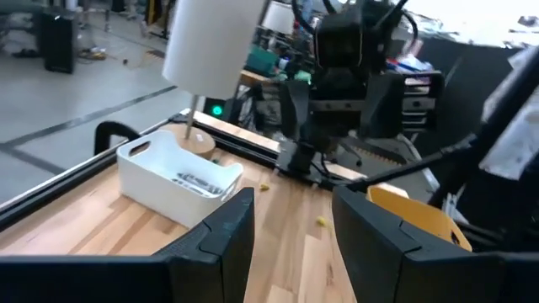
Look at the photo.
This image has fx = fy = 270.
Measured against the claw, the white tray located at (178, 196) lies left.
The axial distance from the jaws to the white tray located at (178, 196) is 28.9 cm.
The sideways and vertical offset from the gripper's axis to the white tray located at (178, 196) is 15.9 cm left and 15.8 cm down.
